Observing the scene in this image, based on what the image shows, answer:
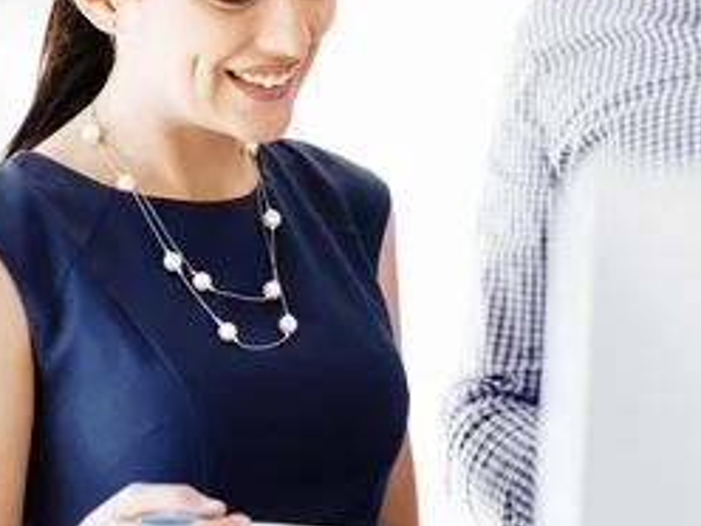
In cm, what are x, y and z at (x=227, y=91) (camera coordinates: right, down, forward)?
(-11, -16, 177)

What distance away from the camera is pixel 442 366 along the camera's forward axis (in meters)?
3.85

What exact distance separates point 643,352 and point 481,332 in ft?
3.77

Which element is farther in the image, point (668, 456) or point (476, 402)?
point (476, 402)

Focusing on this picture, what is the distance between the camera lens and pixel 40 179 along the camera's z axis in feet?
5.82

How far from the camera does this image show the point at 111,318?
5.70 feet

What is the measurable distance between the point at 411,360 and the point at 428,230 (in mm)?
264

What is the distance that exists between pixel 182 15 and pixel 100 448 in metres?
0.40

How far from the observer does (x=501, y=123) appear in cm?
206

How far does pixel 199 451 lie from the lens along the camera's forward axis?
1.71 meters

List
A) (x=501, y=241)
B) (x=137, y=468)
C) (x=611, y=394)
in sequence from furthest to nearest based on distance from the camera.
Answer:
(x=501, y=241) > (x=137, y=468) > (x=611, y=394)

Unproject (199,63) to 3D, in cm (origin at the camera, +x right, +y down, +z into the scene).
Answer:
(-14, -18, 176)

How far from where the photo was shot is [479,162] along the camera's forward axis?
3813 millimetres

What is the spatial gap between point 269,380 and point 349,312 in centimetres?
15

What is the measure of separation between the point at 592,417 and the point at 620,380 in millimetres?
21

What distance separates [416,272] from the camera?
385cm

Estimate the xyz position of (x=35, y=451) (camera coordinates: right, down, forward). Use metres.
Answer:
(-0.28, 0.17, 1.72)

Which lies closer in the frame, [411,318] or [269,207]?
[269,207]

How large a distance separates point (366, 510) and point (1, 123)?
1.82 meters

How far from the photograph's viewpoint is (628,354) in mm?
837

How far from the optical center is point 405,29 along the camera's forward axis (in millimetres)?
3857

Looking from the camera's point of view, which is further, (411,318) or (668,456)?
(411,318)

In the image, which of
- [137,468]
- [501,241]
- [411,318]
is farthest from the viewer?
[411,318]
